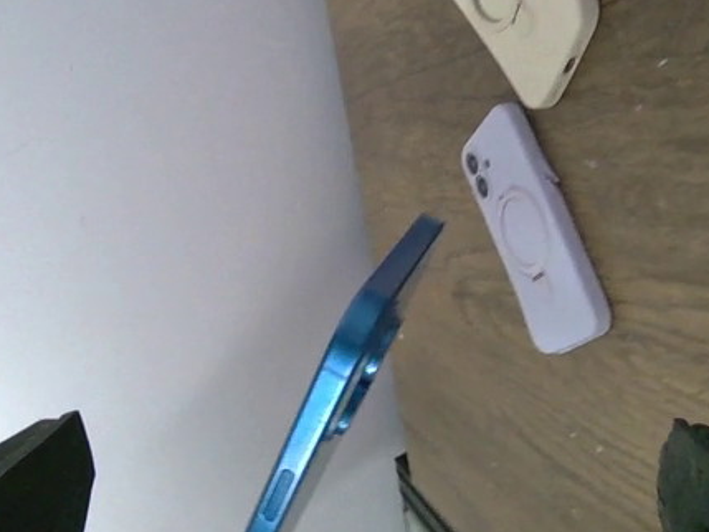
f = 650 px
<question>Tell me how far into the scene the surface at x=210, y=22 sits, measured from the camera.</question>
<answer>71cm, roughly.</answer>
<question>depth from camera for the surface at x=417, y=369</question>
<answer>69cm, roughly.</answer>
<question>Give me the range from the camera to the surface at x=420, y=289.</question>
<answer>About 62cm from the camera.</answer>
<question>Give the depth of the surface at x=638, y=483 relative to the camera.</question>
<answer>Estimated at 37cm.</answer>
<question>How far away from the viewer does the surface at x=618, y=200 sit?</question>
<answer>The camera is 33cm from the surface at x=618, y=200.</answer>
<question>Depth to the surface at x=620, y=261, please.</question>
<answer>Its depth is about 34cm.</answer>
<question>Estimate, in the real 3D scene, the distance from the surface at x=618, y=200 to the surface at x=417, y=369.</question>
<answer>Best guess: 40cm.</answer>
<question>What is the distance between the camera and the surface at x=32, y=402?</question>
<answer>About 71cm.</answer>
